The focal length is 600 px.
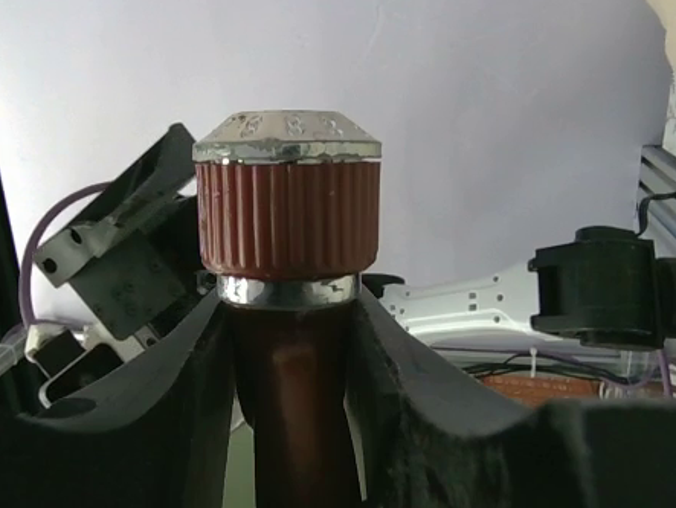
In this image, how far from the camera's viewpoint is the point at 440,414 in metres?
0.072

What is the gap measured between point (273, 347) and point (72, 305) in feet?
3.089

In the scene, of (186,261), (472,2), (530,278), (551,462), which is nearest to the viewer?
(551,462)

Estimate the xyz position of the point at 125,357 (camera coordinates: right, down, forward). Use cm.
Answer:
(-11.3, 5.5, 31.3)

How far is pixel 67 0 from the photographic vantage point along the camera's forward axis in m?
0.758

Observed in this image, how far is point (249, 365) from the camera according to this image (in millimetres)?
116

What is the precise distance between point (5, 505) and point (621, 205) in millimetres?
814

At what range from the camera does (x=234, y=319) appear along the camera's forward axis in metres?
0.118

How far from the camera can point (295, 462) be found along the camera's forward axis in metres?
0.116

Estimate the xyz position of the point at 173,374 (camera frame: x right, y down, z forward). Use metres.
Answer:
(-0.024, 0.018, 0.087)

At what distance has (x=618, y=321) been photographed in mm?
439

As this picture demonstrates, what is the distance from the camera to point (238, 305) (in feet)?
0.379

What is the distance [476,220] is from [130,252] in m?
0.588

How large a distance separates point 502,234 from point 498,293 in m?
0.309

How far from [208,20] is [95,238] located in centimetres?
57.6

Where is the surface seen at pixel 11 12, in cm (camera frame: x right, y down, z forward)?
(-45.4, -33.5, 77.8)

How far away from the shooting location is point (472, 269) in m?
0.823

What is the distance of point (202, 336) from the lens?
0.104 metres

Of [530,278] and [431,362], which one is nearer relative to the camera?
[431,362]

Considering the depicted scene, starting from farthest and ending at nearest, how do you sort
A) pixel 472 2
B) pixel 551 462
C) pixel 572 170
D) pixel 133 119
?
pixel 133 119
pixel 572 170
pixel 472 2
pixel 551 462

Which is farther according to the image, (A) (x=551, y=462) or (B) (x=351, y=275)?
(B) (x=351, y=275)

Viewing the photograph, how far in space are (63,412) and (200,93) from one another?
30.19 inches

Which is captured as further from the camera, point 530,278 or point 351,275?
point 530,278
